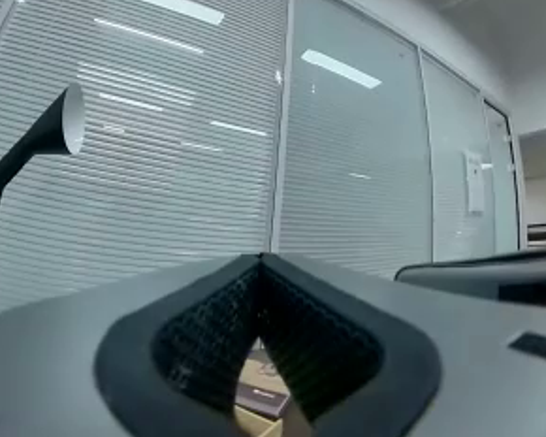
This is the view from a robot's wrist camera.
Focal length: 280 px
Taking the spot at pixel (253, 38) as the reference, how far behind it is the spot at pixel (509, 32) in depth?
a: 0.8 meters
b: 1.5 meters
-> b
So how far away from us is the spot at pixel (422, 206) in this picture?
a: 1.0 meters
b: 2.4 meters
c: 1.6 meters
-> c
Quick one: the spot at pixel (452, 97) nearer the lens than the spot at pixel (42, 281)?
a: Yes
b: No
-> b
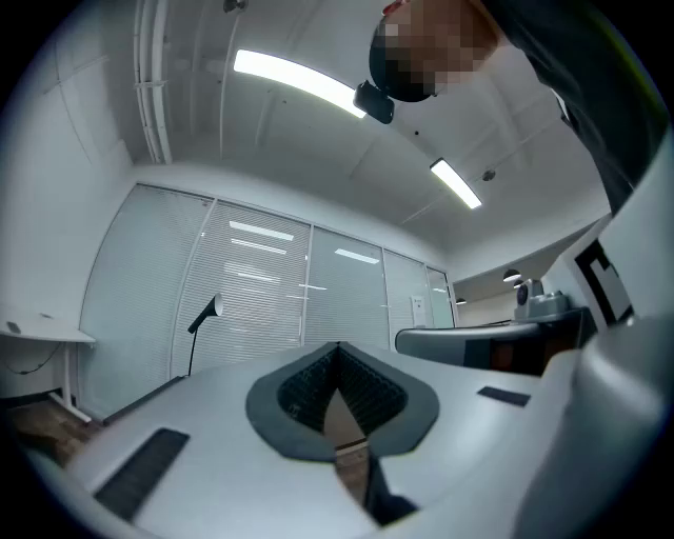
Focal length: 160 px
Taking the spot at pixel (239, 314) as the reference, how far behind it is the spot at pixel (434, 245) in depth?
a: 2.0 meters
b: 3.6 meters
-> a
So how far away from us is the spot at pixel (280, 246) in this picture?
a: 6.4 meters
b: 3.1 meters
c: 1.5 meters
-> c
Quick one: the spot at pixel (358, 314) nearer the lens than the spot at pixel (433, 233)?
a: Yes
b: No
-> a
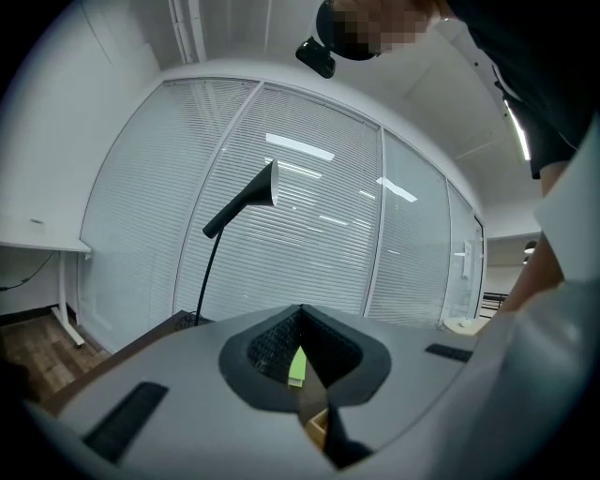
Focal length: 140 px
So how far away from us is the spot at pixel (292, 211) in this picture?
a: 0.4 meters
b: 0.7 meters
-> b
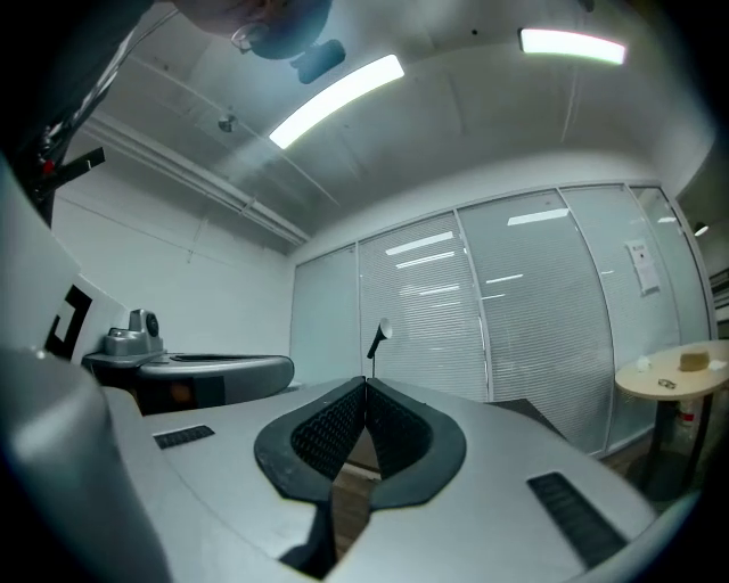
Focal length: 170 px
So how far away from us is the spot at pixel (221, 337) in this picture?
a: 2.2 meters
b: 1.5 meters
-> b
